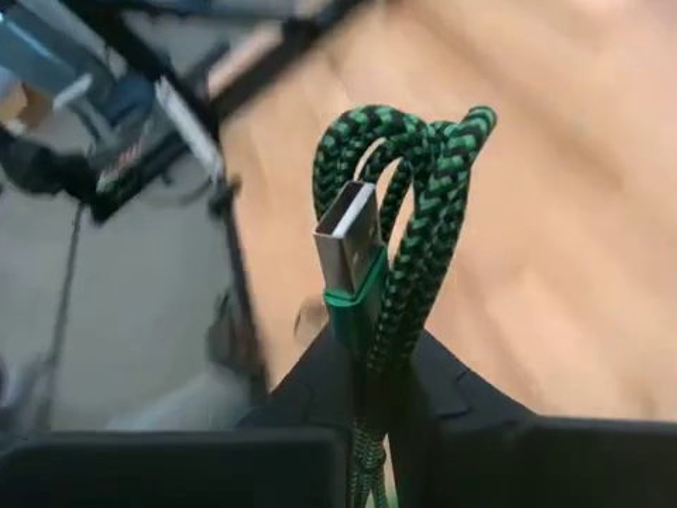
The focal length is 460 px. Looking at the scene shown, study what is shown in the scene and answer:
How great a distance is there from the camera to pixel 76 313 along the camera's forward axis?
7.858 ft

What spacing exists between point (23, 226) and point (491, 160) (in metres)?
4.159

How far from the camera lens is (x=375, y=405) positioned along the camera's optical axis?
3.43 inches

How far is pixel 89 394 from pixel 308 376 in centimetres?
228.3

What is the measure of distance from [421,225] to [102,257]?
2.831 metres

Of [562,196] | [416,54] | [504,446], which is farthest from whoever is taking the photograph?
[416,54]

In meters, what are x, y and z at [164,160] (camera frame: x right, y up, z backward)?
(-0.291, 0.156, -0.748)

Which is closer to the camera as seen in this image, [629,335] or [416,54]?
[629,335]

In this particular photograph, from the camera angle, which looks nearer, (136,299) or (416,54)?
(416,54)

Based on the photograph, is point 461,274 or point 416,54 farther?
point 416,54

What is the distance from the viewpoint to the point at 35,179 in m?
0.679

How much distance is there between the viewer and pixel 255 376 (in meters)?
0.429

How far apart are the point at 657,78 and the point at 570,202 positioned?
12.2 cm

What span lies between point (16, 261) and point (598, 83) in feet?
12.850

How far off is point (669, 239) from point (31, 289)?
3419 millimetres

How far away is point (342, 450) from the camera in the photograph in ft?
0.115

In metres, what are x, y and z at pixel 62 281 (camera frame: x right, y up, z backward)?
(-1.672, -0.167, -2.681)

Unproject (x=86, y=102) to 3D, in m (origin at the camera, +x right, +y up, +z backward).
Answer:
(-1.377, 0.828, -2.427)

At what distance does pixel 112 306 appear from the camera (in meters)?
2.218

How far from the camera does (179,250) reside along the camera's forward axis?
2.117 meters

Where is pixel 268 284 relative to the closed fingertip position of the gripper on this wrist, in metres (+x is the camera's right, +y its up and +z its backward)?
(-0.081, -0.014, -0.381)

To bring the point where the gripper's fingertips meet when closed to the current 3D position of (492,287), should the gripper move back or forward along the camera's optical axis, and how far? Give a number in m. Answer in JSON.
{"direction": "forward", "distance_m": 0.245}

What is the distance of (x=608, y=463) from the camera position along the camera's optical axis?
3.6 cm

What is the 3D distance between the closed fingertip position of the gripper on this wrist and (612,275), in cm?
27.0

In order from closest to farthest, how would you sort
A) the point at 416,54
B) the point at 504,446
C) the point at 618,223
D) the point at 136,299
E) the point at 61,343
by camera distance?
1. the point at 504,446
2. the point at 618,223
3. the point at 416,54
4. the point at 136,299
5. the point at 61,343

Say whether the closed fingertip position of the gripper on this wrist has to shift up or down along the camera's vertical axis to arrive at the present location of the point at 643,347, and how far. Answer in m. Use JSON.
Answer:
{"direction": "down", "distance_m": 0.038}

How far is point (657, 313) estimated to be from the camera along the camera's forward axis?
0.288 metres
